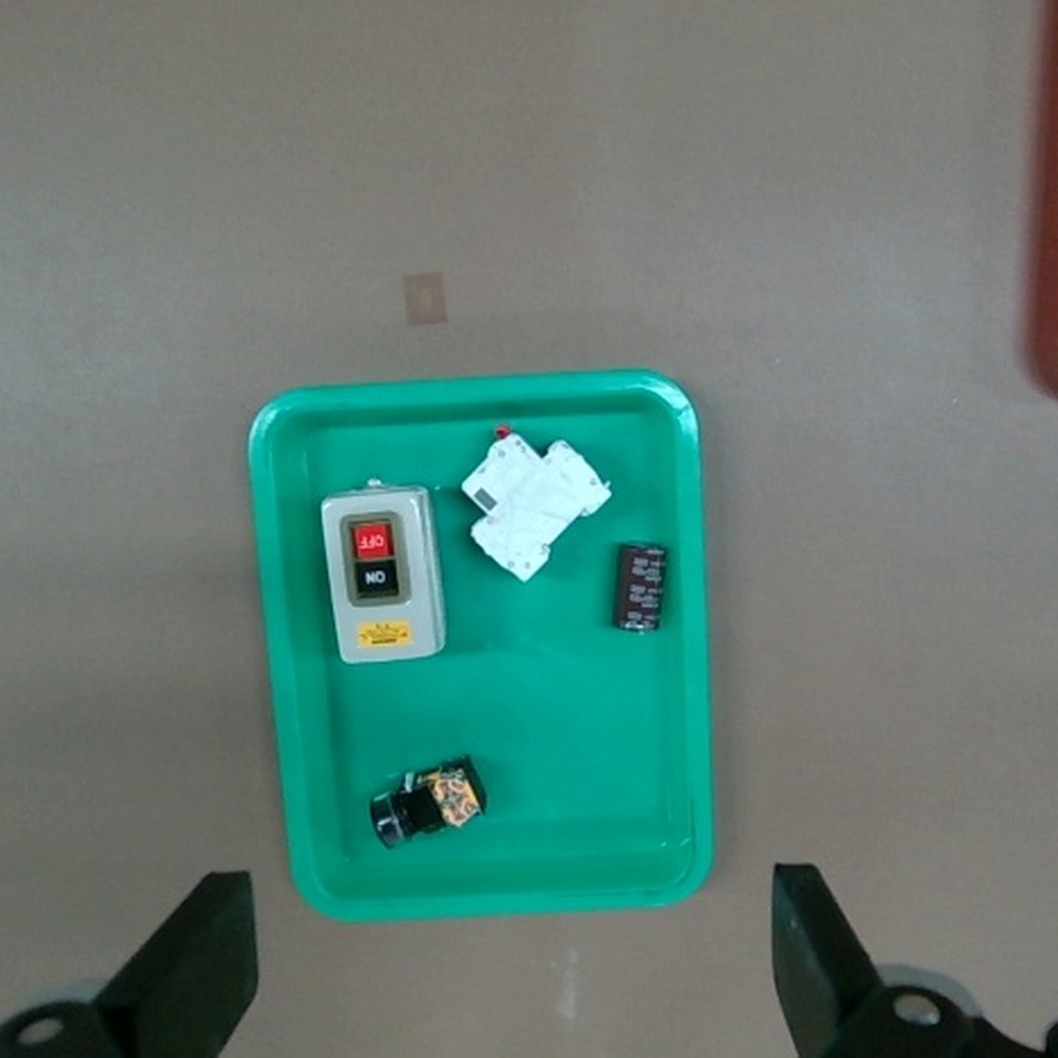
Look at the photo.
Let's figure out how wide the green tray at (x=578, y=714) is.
Something like 10.3 in.
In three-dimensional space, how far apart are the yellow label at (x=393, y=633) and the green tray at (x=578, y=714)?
They're about 5.3 in apart.
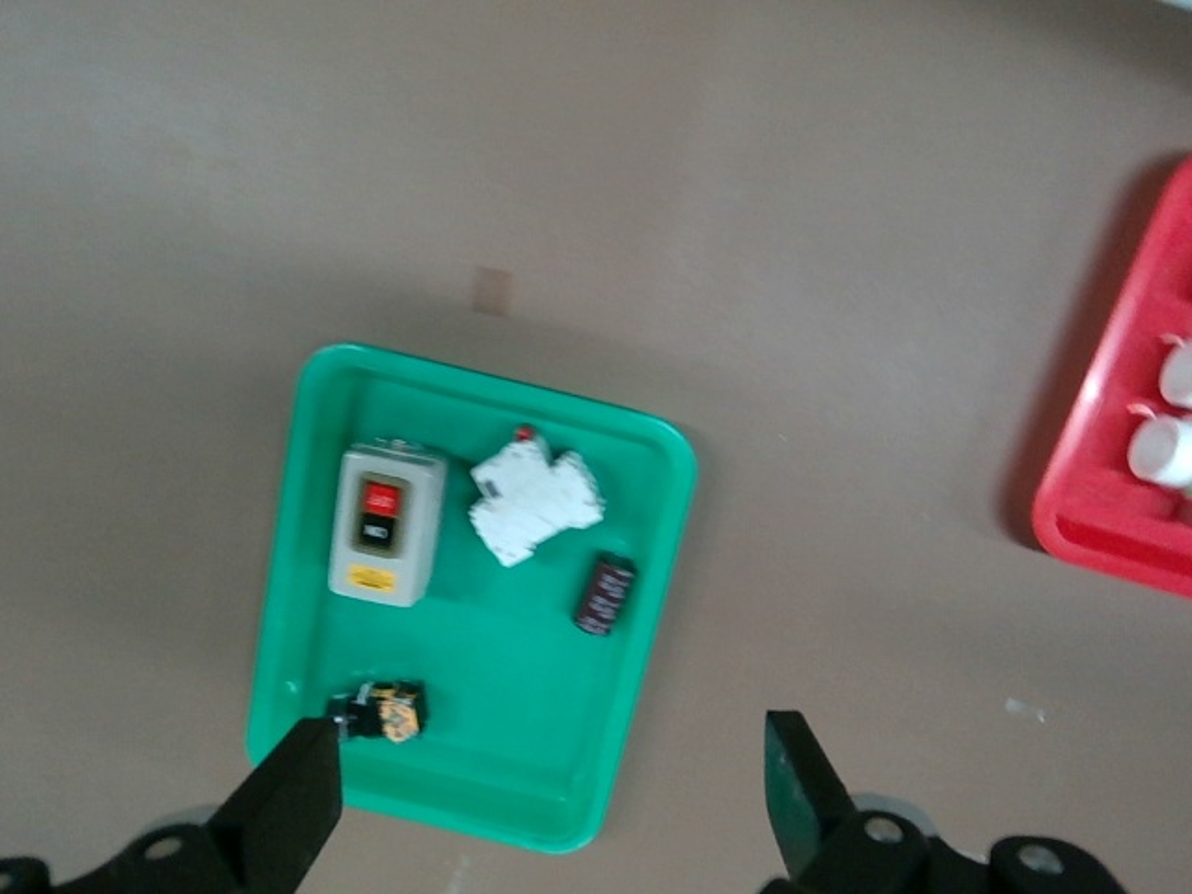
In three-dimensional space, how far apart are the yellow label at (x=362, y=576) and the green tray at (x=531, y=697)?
They're about 6.3 in apart.
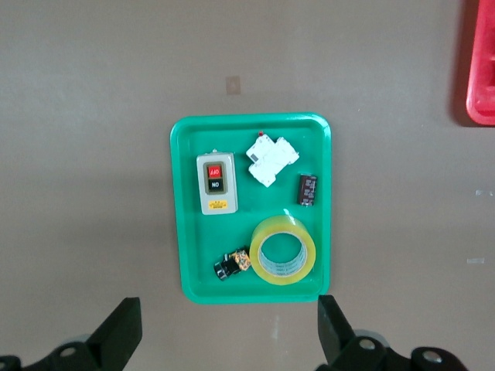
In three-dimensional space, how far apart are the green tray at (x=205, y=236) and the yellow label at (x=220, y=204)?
They're about 3.7 in apart.
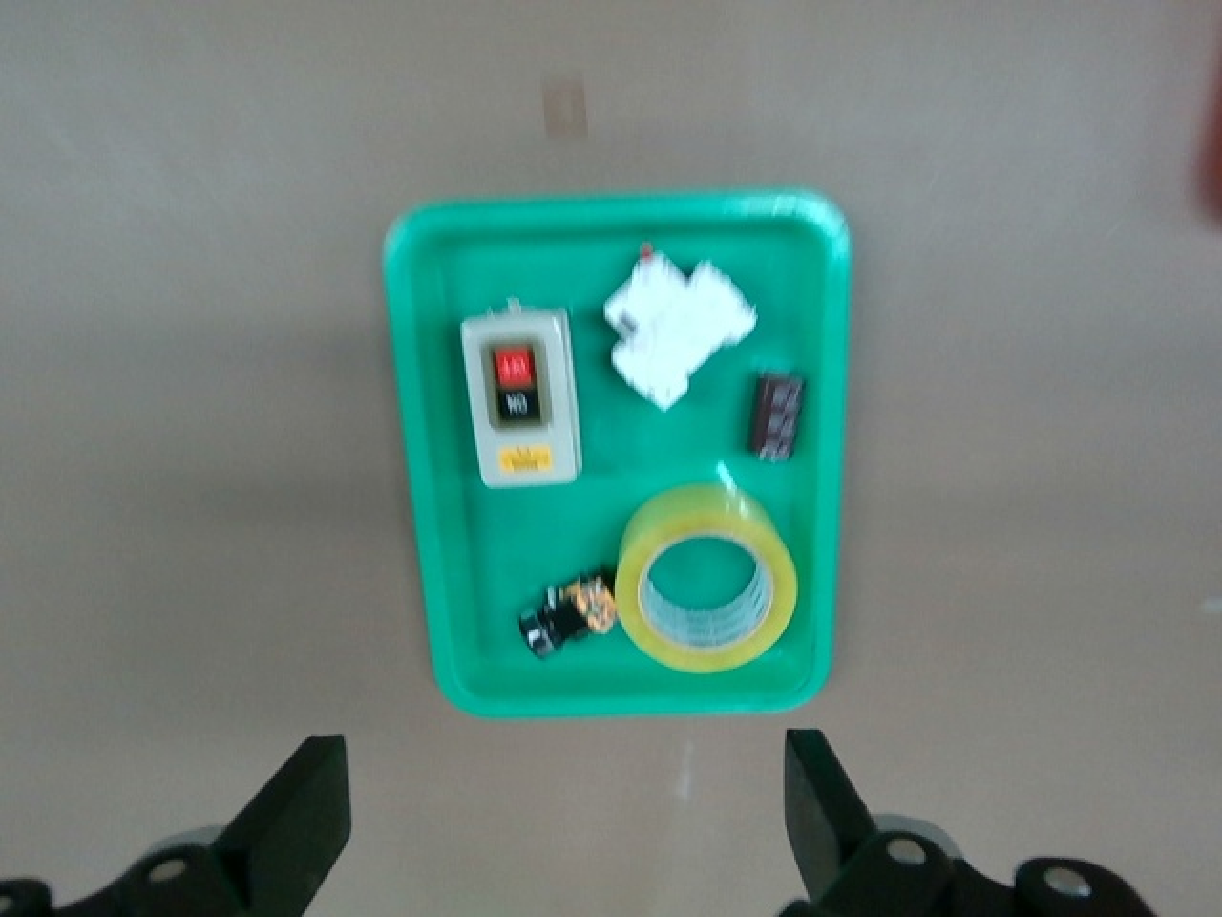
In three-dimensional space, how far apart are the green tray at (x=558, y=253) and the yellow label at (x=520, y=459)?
They're about 4.9 in apart.
